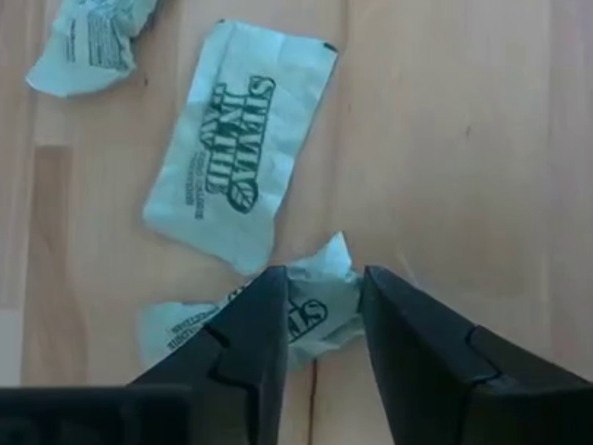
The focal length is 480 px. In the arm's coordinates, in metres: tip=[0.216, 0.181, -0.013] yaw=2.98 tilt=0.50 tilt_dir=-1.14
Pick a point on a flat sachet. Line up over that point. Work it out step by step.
Flat sachet: at (239, 147)
Going straight down, the gripper lands at: (337, 291)
Gap right in the image ≈ -0.024 m
Gap up in the image ≈ 0.034 m
Image right, in the arm's axes = (cos(yaw), sin(yaw)) = (cos(2.98), sin(2.98)) = (-0.987, 0.161)
Image up, in the arm's axes = (-sin(yaw), cos(yaw)) = (-0.161, -0.987)
Move = gap right * image right + gap up * image up = -0.024 * (-0.987, 0.161) + 0.034 * (-0.161, -0.987) = (0.018, -0.037) m
New position = tip + move = (0.216, 0.181) + (0.018, -0.037) = (0.234, 0.144) m
Distance to move = sqrt(0.018^2 + (-0.037)^2) = 0.041 m
Lined up already (within 0.02 m)? 0.041 >= 0.02, so no
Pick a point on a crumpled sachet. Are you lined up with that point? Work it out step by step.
Crumpled sachet: at (322, 298)
Going straight down, the gripper lands at: (337, 291)
Gap right in the image ≈ -0.003 m
Gap up in the image ≈ -0.001 m
Image right, in the arm's axes = (cos(yaw), sin(yaw)) = (cos(2.98), sin(2.98)) = (-0.987, 0.161)
Image up, in the arm's axes = (-sin(yaw), cos(yaw)) = (-0.161, -0.987)
Move = gap right * image right + gap up * image up = -0.003 * (-0.987, 0.161) + (-0.001) * (-0.161, -0.987) = (0.003, 0.001) m
New position = tip + move = (0.216, 0.181) + (0.003, 0.001) = (0.219, 0.182) m
Distance to move = sqrt(0.003^2 + 0.001^2) = 0.003 m
Lined up (within 0.02 m)? 0.003 < 0.02, so yes
